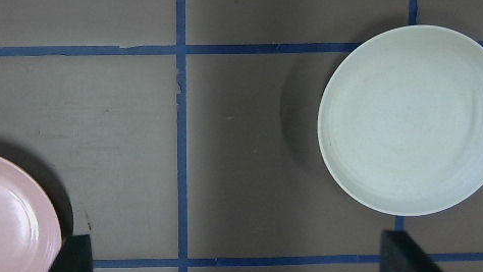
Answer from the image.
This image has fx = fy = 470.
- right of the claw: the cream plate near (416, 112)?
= Yes.
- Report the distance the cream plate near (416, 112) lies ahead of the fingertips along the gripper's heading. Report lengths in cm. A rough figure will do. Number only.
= 35
